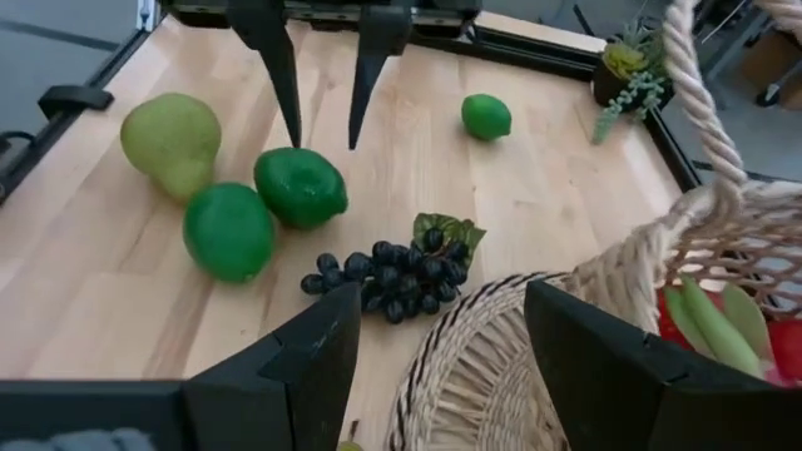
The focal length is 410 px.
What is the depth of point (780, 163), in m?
2.265
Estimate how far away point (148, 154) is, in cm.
33.4
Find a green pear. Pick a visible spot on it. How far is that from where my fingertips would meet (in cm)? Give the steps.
Where the fingertips would meet: pixel (442, 297), depth ~ 10.9 cm
Green pear: pixel (171, 132), depth ~ 33.3 cm
Forward = object depth - fingertip depth = 33.3 - 10.9 = 22.4 cm
Right of the fingertips ~ -20.3 cm
Down from the fingertips ~ -9.8 cm
Total distance = sqrt(forward**2 + right**2 + down**2) = sqrt(22.4**2 + (-20.3)**2 + (-9.8)**2) = 31.8 cm
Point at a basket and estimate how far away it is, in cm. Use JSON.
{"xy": [471, 405], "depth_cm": 30.4}
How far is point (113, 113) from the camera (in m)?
0.416
